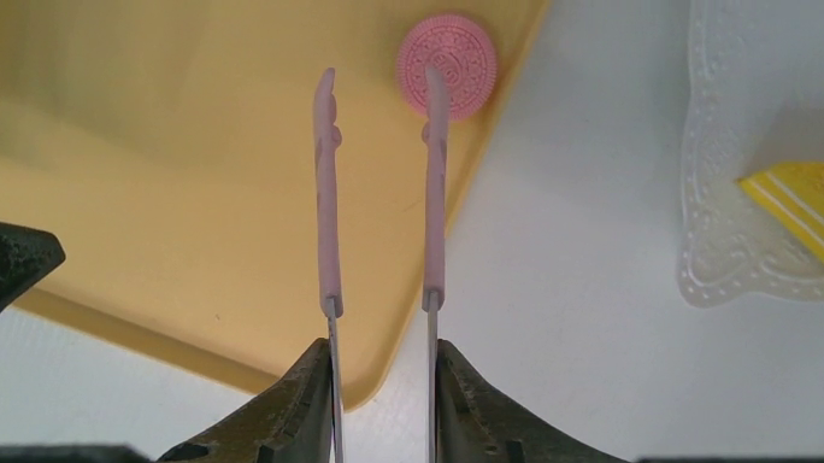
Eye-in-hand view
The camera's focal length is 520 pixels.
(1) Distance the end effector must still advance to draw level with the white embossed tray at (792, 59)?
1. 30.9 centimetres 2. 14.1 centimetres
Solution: 2. 14.1 centimetres
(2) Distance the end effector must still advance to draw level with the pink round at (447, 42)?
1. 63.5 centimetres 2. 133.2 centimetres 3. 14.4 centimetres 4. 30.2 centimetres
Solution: 3. 14.4 centimetres
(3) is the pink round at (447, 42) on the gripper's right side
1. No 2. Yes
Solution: 2. Yes
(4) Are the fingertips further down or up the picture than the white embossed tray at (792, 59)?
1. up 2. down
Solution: 2. down
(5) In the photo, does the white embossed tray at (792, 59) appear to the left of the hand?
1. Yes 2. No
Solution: 2. No
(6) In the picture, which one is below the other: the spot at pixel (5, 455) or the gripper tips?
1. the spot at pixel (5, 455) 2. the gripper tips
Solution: 1. the spot at pixel (5, 455)
